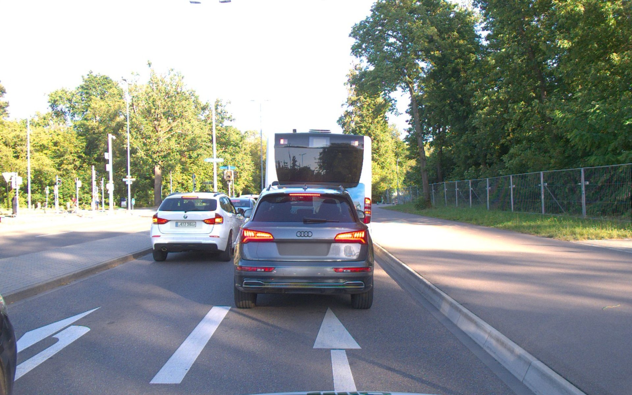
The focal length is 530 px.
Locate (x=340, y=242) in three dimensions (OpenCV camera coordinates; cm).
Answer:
(24, 57, 662)

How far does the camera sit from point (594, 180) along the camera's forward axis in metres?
21.7

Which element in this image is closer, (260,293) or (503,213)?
(260,293)

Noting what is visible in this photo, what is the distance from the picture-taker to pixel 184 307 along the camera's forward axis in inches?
282

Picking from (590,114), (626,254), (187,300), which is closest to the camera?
(187,300)

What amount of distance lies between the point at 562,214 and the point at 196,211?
1560 centimetres

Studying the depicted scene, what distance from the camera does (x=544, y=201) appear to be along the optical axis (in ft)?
76.8

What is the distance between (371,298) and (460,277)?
94.2 inches

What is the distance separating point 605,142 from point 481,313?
16535 millimetres

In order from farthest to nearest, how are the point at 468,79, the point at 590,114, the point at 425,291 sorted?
the point at 468,79
the point at 590,114
the point at 425,291

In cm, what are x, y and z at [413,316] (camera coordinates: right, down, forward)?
(117, 148, 677)

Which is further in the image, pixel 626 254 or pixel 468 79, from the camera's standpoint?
pixel 468 79

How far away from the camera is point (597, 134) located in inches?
778

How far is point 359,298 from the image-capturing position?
703 centimetres

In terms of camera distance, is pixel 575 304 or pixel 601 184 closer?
pixel 575 304

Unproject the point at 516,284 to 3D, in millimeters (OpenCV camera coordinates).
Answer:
(2891, 1275, 7863)

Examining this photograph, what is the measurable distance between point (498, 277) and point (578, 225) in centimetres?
903

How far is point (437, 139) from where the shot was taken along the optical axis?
152 feet

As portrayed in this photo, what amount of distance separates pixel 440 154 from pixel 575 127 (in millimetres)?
31582

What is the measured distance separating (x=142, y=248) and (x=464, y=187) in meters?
30.1

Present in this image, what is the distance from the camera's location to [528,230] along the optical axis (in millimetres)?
17462

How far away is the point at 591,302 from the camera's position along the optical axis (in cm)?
655

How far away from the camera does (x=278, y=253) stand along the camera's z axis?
6.56m
